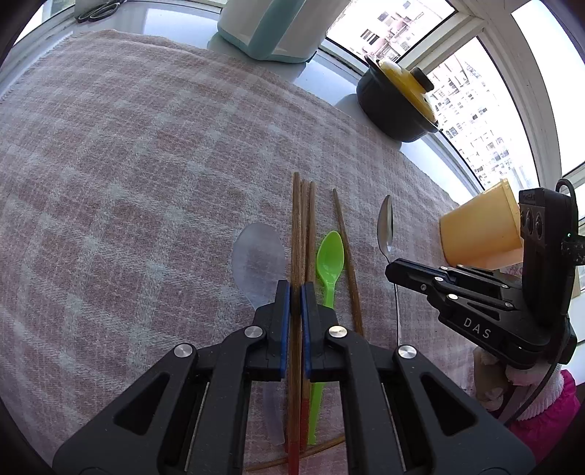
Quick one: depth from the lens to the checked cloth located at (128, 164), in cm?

The checked cloth located at (128, 164) sits about 12.3 cm away.

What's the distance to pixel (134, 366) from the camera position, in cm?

8.7 cm.

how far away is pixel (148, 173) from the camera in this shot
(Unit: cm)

It's about 12.9 cm away.

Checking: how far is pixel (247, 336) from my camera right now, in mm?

76 mm, roughly.

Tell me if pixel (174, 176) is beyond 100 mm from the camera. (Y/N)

Y

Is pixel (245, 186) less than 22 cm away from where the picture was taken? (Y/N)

Y

